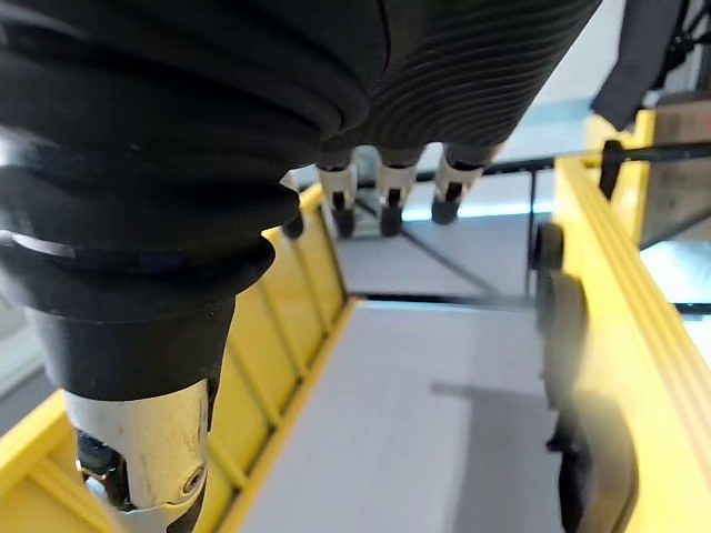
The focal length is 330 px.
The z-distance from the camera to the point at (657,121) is 94.6 centimeters.
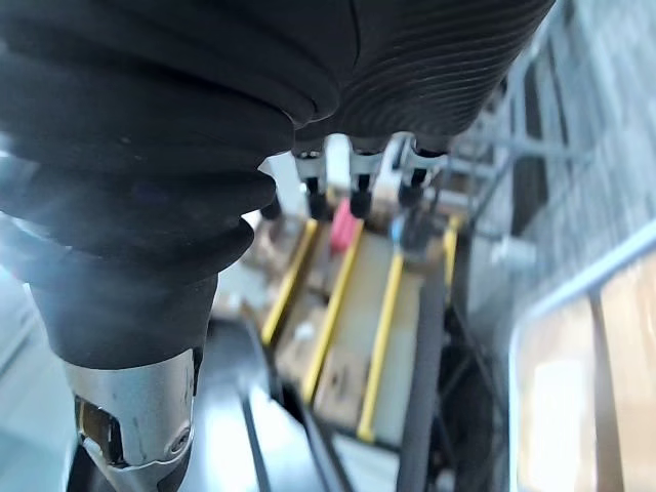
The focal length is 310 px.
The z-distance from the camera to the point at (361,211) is 16.5 centimeters.
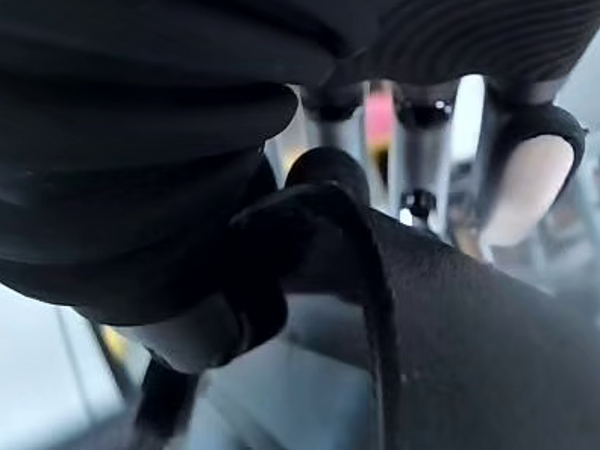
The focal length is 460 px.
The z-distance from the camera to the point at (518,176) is 10.0 centimeters.
